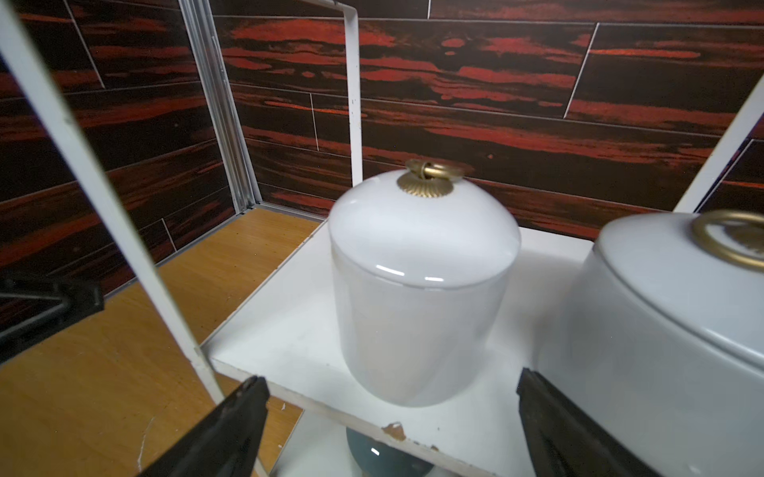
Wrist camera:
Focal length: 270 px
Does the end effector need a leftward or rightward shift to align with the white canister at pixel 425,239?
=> right
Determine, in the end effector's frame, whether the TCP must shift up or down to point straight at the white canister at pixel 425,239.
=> up
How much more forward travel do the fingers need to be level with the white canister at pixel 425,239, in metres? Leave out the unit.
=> 0.012
